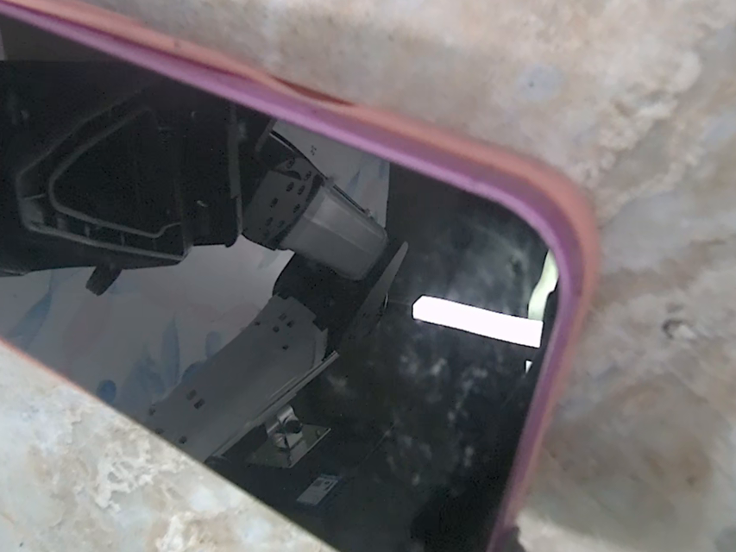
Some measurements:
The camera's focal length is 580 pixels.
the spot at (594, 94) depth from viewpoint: 8 centimetres.
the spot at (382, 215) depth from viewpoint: 9 centimetres.
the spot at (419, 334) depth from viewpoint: 9 centimetres.
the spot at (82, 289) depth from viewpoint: 12 centimetres.
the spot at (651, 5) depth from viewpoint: 7 centimetres.
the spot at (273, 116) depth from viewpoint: 9 centimetres.
